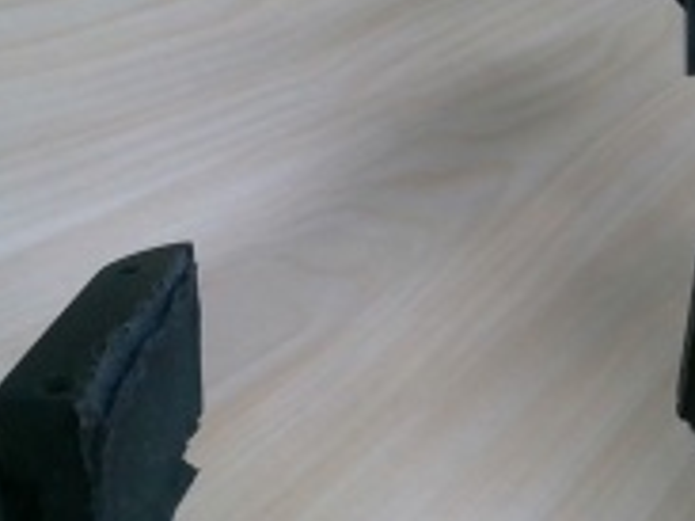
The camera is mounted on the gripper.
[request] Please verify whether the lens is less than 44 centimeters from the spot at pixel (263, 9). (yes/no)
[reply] yes
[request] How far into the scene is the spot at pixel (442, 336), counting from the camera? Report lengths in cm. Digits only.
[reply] 28.0
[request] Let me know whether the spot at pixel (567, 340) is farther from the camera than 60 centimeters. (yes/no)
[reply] no
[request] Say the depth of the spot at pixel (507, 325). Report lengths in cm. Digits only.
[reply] 29.5
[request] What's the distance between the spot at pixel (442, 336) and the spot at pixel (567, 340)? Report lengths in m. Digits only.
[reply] 0.056
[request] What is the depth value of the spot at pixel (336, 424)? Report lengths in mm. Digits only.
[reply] 247
